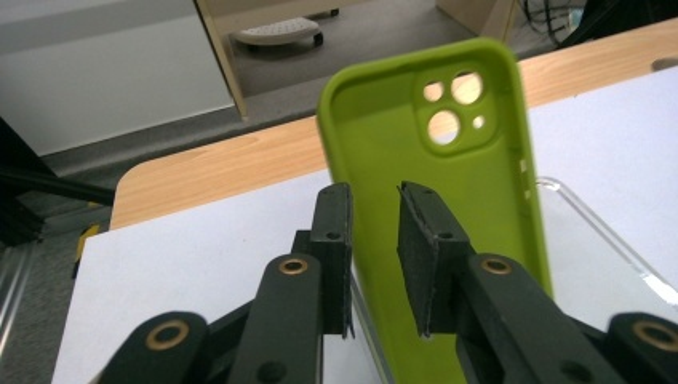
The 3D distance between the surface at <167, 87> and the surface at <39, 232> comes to 661 mm.
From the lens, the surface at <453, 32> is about 1667 mm away.
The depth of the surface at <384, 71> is 121 mm.
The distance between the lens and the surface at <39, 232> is 1177 mm.
